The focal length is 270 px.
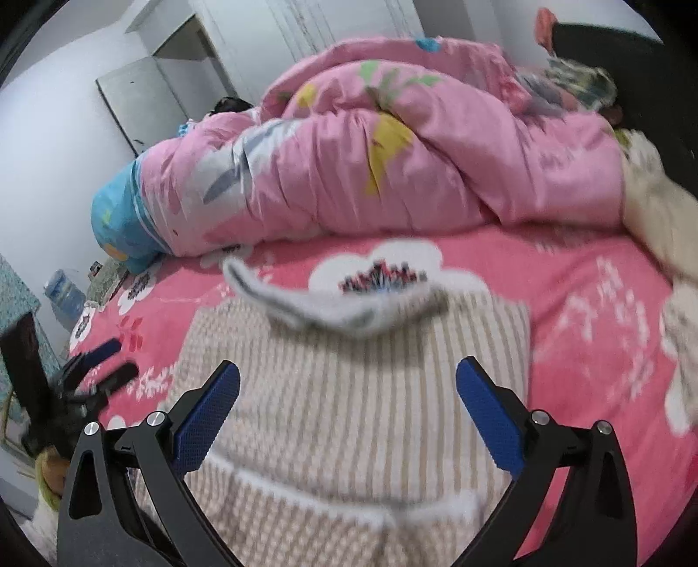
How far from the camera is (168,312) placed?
49.6 centimetres

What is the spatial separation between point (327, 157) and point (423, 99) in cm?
16.4

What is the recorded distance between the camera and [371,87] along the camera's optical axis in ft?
1.02

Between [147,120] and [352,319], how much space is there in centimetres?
293.7

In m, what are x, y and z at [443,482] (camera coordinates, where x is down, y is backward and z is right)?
(0.144, -0.153, 0.073)

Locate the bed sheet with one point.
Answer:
(589, 297)

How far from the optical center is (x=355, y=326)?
22.0cm

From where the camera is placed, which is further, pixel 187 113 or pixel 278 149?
pixel 187 113

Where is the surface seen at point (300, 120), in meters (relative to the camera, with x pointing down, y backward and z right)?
(-0.300, -0.407, -0.080)

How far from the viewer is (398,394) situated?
21.3cm

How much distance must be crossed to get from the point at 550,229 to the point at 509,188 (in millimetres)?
104

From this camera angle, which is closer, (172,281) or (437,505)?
(437,505)

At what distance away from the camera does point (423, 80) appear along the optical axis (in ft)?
0.94

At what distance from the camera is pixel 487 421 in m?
0.07

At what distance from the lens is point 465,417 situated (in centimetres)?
17.9

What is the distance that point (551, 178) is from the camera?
0.24 meters

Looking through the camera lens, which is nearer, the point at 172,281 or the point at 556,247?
the point at 556,247

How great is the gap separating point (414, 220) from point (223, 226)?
34.0 centimetres
